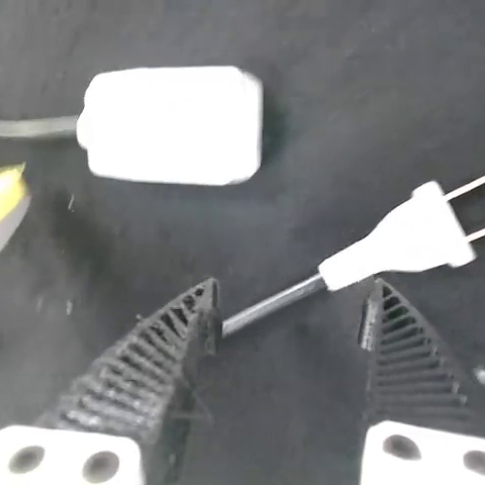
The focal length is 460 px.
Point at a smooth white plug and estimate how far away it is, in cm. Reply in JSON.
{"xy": [420, 236], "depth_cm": 12.6}
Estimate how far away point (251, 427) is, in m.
0.162
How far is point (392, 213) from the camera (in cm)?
13.0
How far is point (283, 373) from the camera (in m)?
0.153
